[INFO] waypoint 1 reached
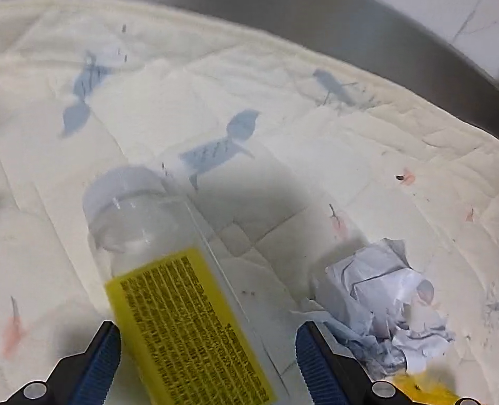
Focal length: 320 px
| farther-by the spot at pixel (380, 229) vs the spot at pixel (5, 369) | 120 mm |
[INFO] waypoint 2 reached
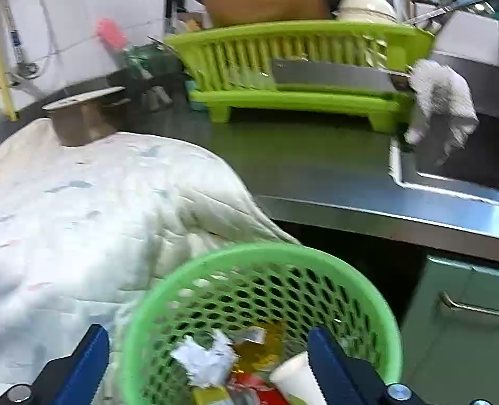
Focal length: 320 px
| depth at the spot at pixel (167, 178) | 406 mm |
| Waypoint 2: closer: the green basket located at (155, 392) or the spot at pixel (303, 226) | the green basket located at (155, 392) |
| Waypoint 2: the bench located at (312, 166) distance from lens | 417 mm |
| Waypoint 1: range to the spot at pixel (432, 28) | 217 mm |
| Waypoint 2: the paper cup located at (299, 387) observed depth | 309 mm |
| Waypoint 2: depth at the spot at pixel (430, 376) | 408 mm |
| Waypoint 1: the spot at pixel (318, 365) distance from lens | 92 mm |
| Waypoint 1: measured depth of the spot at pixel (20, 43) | 174 mm |
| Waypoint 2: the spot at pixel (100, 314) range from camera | 296 mm |
